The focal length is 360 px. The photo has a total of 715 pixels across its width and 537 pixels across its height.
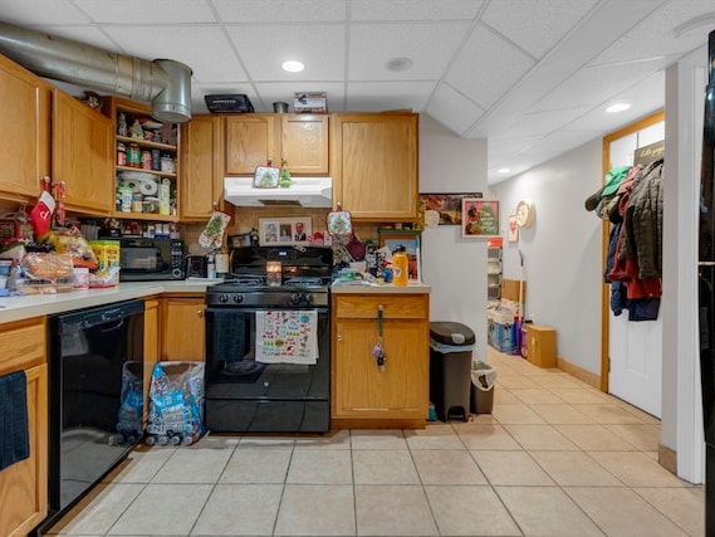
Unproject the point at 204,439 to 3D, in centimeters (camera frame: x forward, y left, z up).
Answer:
(217, 94, -104)

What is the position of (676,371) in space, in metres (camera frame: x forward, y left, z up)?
(1.92, -1.61, -0.52)

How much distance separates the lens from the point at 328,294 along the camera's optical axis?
2.25m

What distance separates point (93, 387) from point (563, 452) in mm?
2495

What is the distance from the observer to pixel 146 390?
6.86ft

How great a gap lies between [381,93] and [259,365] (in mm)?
1995

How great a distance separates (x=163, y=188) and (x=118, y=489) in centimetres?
189

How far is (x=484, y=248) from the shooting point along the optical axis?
10.1 ft

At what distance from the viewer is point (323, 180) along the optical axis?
8.56 ft

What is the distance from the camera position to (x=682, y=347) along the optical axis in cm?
188

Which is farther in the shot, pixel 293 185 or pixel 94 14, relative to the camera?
pixel 293 185

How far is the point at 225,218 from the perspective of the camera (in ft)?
8.67

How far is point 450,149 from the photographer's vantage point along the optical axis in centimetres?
306

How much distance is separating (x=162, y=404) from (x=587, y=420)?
9.09ft

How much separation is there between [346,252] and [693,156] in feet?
6.68

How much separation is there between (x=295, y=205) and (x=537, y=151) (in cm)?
249

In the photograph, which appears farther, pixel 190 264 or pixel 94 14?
pixel 190 264

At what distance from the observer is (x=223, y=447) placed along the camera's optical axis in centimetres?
209

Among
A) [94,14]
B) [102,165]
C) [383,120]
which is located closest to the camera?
[94,14]

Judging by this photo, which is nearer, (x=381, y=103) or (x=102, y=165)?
(x=102, y=165)

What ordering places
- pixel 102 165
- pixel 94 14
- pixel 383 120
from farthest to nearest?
pixel 383 120 → pixel 102 165 → pixel 94 14

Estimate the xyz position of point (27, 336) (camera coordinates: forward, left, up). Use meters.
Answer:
(1.30, 1.24, -0.25)

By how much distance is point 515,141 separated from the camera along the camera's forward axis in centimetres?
331
